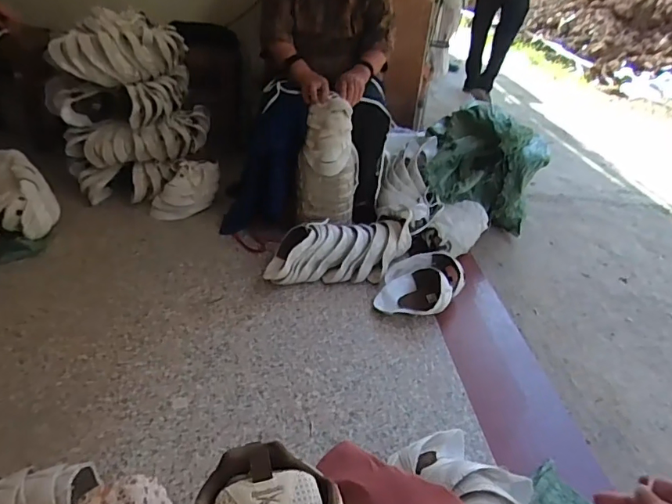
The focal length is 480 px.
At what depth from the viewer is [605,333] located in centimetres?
143.5

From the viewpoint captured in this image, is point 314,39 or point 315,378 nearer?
point 315,378

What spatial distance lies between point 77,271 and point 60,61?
0.726 m

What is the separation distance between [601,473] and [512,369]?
0.318 m

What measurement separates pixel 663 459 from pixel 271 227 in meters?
1.177

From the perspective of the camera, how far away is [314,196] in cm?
150.9

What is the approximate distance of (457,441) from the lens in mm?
945

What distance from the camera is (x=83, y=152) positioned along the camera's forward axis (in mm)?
1725

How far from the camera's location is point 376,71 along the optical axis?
1636mm

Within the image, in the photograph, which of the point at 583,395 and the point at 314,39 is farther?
the point at 314,39

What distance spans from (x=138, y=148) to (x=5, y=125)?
2.532 feet

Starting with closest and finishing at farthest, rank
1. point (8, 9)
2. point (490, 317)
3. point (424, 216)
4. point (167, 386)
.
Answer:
point (167, 386) < point (490, 317) < point (424, 216) < point (8, 9)

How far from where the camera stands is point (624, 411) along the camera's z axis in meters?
1.148

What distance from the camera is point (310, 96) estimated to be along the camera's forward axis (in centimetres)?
146.1

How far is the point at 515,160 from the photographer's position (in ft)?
5.790

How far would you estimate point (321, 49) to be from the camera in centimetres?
171.5

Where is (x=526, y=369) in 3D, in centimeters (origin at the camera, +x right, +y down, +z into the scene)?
(48.3, 29.7, 121.9)

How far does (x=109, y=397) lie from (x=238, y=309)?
373 mm

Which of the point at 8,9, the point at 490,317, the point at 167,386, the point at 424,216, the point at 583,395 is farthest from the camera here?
the point at 8,9

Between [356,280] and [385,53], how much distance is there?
78.5cm

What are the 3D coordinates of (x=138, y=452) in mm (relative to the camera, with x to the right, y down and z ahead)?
(-370, 377, 919)

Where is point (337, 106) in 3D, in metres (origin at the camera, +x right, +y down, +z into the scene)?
(0.006, -0.428, 1.429)
